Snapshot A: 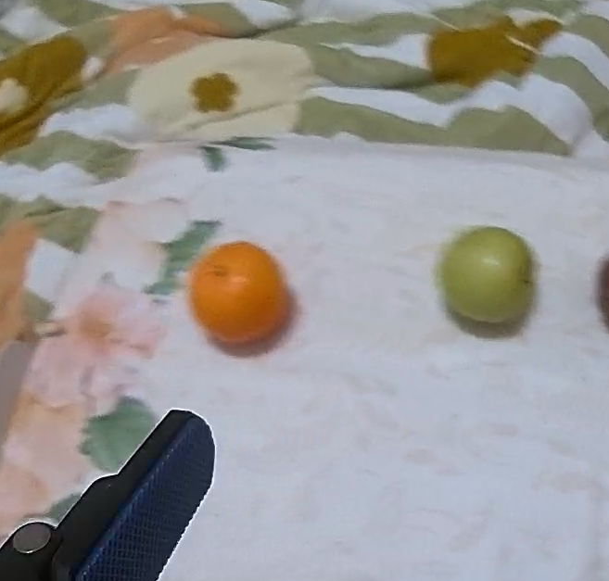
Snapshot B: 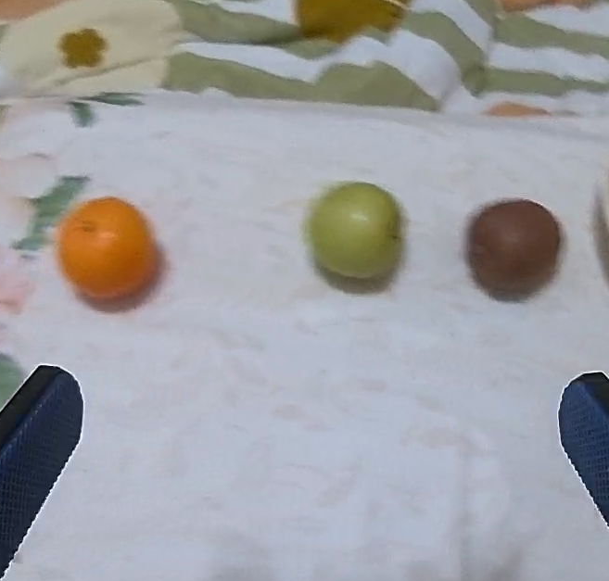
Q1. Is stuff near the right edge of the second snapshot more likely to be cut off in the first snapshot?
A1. yes

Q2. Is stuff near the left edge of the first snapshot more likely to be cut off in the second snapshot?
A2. yes

